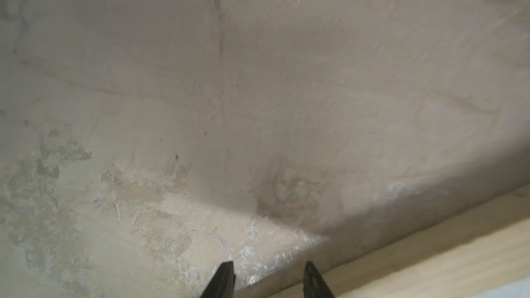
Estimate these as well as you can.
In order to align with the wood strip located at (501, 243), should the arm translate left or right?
right

